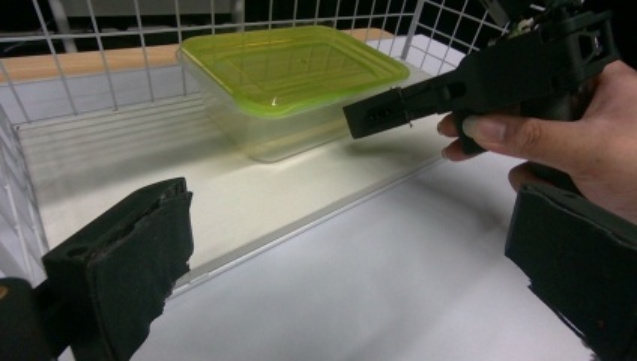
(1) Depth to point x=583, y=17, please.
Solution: approx. 137 mm
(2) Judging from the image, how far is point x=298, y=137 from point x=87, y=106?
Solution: approx. 171 mm
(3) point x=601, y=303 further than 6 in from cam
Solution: no
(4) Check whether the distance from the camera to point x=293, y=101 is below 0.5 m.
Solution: yes
